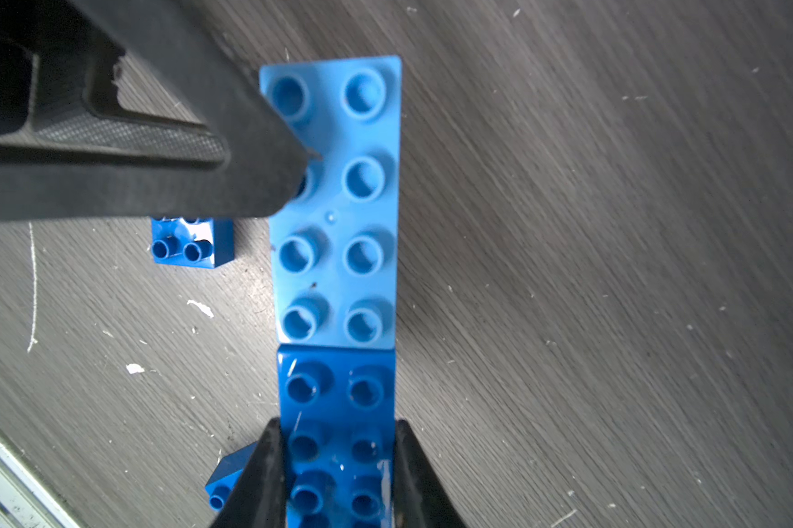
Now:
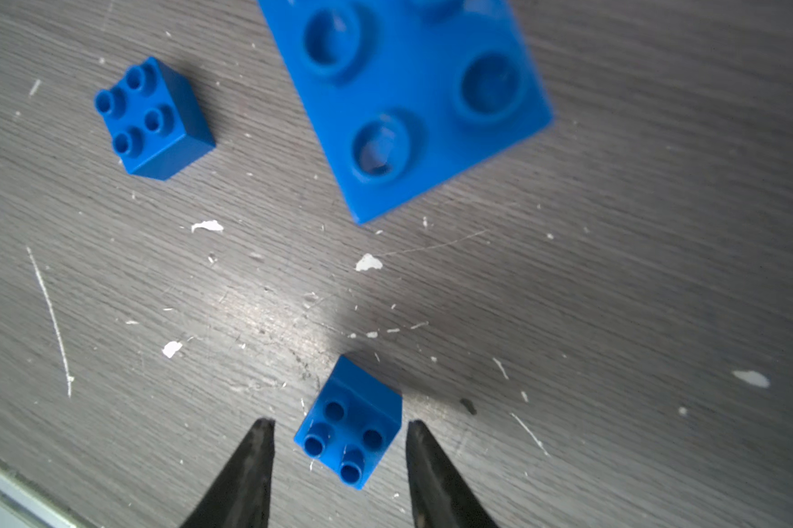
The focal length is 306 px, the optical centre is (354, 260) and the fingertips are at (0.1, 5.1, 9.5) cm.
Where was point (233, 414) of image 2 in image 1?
[166, 434]
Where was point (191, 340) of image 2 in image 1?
[153, 372]
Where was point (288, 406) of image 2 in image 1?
[209, 449]
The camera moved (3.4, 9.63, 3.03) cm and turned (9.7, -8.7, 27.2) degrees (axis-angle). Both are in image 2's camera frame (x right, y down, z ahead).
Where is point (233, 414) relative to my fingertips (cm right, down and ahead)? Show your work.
Same point in image 1: (166, 434)
Lens distortion: small
Without the rotation = (166, 434) rotated by (-9.7, 8.7, -27.2) degrees = (319, 560)
Disparity in y = 560 − 414 = 146 px
Pixels from centre = 560 − 260 = 300 px
Depth = (focal length × move down − pixels from centre × move ahead) / disparity = (306 × 9.63 − 300 × 3.03) / 146 = (2946.78 − 909) / 146 = 2037.78 / 146 = 14.0 cm
Right of the camera ≈ -5.5 cm
Down from the camera ≈ 6.6 cm
From the fingertips = (right, down, depth) − fingertips = (-5.5, 6.6, 14.0) − (0.1, 5.1, 9.5) = (-5.6, 1.5, 4.5) cm
Between the fingers? no
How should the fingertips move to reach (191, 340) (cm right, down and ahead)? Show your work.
Same point in image 1: (153, 372)
Lens distortion: small
Without the rotation = (153, 372) rotated by (-9.7, 8.7, -27.2) degrees = (281, 497)
Disparity in y = 497 − 340 = 157 px
Pixels from centre = 497 − 260 = 237 px
Depth = (focal length × move down − pixels from centre × move ahead) / disparity = (306 × 9.63 − 237 × 3.03) / 157 = (2946.78 − 718.11) / 157 = 2228.67 / 157 = 14.2 cm
Right of the camera ≈ -7.5 cm
Down from the camera ≈ 3.5 cm
From the fingertips = (right, down, depth) − fingertips = (-7.5, 3.5, 14.2) − (0.1, 5.1, 9.5) = (-7.6, -1.6, 4.7) cm
Between the fingers? no
